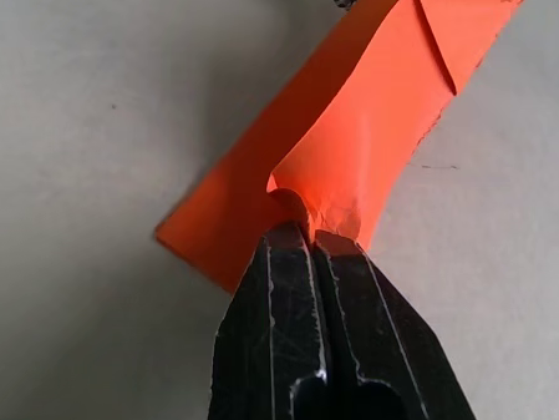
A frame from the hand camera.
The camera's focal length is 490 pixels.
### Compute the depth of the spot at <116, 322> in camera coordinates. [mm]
About 87 mm.

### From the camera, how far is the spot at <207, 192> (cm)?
It's roughly 10.6 cm from the lens.

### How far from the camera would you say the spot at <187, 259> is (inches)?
3.9 in.

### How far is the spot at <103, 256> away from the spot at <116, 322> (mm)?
Around 13 mm.

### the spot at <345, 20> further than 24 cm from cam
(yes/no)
No

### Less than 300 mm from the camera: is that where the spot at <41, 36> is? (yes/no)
Yes

